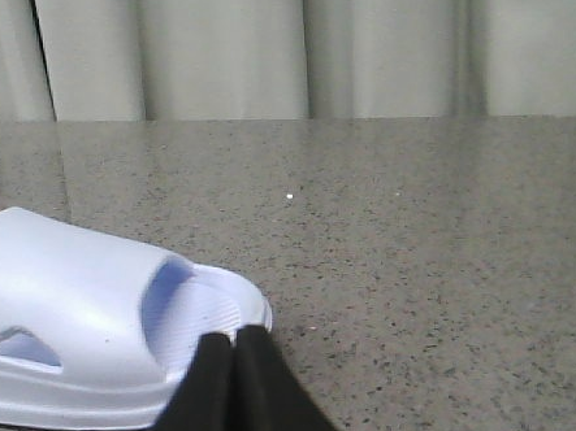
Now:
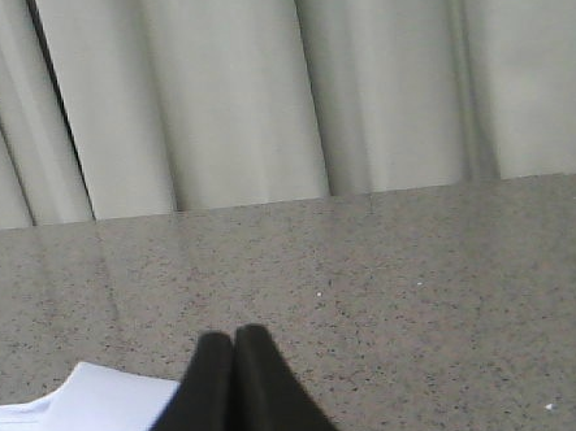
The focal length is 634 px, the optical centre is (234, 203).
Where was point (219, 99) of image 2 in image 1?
[202, 0]
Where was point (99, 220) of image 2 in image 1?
[60, 120]
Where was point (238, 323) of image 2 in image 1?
[199, 215]
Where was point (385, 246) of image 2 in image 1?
[364, 161]
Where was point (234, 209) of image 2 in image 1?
[206, 122]
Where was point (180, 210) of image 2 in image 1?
[148, 119]
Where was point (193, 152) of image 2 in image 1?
[168, 58]
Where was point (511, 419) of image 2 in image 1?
[489, 313]
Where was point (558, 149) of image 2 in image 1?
[551, 90]
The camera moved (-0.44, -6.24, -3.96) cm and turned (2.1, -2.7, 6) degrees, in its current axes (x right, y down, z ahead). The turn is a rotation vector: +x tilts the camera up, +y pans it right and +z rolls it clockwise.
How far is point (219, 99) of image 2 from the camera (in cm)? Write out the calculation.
Same point in image 1: (202, 0)
Lens distortion: small
Corrected for the turn = (202, 0) rotated by (-2.1, 2.7, -6) degrees = (212, 29)
Shift in y = 29 - 99 = -70 px
Pixels from centre = 29 - 203 = -174 px
Depth = (focal length * move down - pixels from centre * move ahead) / shift = (634 * (-6.24) - (-174) * (-3.96)) / (-70) = (-3956.16 - 689.04) / (-70) = -4645.2 / (-70) = 66.4 cm
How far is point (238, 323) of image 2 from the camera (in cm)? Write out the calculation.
Same point in image 1: (199, 215)
Lens distortion: small
Corrected for the turn = (199, 215) rotated by (-2.1, 2.7, -6) degrees = (231, 240)
Shift in y = 240 - 323 = -83 px
Pixels from centre = 240 - 203 = 37 px
Depth = (focal length * move down - pixels from centre * move ahead) / shift = (634 * (-6.24) - 37 * (-3.96)) / (-83) = (-3956.16 - (-146.52)) / (-83) = -3809.64 / (-83) = 45.9 cm
